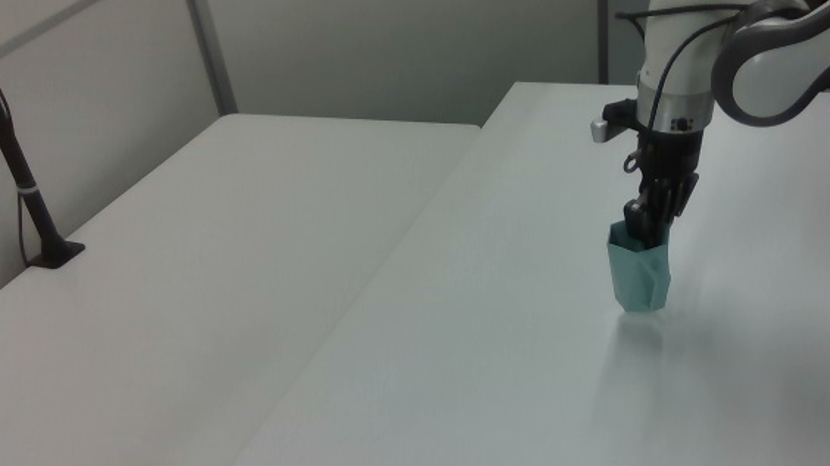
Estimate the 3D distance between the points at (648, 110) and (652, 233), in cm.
17.6
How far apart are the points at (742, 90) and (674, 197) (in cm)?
24.8
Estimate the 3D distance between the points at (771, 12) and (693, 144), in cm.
17.8
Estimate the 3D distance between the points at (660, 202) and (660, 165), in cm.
6.0
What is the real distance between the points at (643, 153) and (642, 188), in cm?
4.3
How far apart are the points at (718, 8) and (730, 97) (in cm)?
11.2
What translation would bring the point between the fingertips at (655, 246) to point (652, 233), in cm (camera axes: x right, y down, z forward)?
-1.0, -1.4, -3.1
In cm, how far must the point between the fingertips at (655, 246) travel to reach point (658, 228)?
4.3
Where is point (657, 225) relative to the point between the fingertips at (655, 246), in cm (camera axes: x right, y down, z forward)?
-0.7, -2.2, -4.2
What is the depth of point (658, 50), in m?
0.973
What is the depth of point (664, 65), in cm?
98.0
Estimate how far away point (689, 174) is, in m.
1.139
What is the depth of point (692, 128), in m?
1.018
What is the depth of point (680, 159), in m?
1.048
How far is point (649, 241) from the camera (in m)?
1.154
